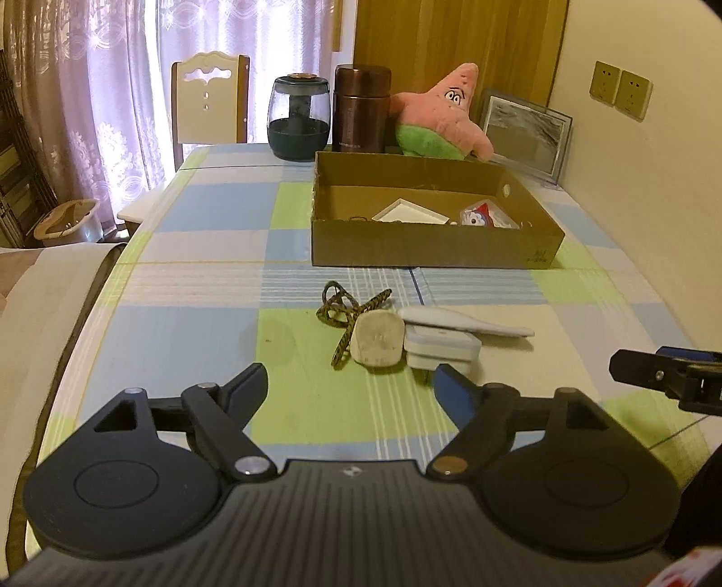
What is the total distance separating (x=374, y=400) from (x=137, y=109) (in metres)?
1.673

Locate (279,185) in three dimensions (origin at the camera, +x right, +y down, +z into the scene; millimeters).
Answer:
(-124, -172, 545)

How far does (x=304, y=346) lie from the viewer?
313mm

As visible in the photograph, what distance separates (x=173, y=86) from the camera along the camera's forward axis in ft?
3.514

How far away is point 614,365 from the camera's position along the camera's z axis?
0.494 feet

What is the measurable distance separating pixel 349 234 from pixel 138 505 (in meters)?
0.344

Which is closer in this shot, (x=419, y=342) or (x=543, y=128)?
(x=419, y=342)

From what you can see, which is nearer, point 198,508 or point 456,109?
point 198,508

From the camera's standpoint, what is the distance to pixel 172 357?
28.3 centimetres

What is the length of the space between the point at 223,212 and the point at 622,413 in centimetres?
58.6

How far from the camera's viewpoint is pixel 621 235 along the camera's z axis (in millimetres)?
505

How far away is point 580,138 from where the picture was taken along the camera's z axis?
0.583m

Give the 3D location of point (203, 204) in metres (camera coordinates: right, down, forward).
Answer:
(-0.233, -0.130, 0.483)

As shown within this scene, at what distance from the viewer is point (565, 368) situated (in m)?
0.305

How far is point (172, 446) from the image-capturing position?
60 mm

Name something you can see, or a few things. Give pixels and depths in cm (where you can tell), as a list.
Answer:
- pale rounded plug (377, 340): 28.8 cm
- dark glass jar (297, 118)
- shallow cardboard box (432, 249): 39.2 cm
- white tray (408, 211): 50.2 cm
- brown flask (361, 108): 56.8 cm
- braided cord (347, 311)

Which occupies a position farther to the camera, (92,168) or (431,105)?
(92,168)

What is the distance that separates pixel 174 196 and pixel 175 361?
0.338m
